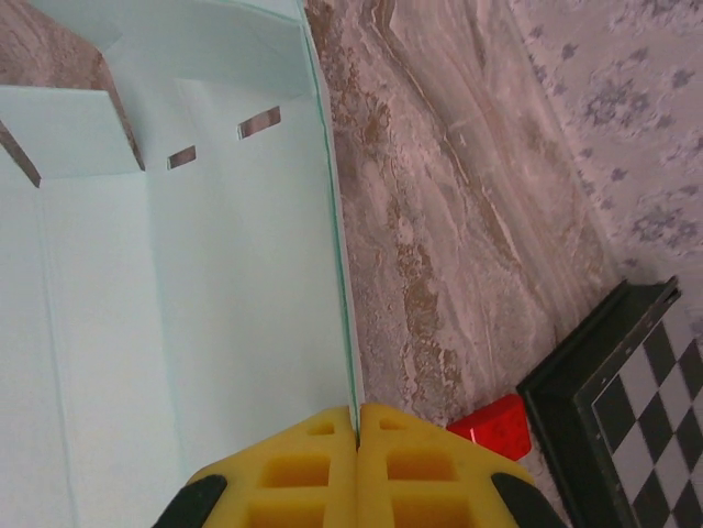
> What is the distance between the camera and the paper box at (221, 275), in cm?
approximately 14.8 cm
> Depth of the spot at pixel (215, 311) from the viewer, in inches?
approximately 5.9 in
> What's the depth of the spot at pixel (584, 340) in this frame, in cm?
approximately 32.8 cm
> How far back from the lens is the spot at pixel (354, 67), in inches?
approximately 10.3 in
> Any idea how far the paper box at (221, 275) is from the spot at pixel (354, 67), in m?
approximately 0.174 m
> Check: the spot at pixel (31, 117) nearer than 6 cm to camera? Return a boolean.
false
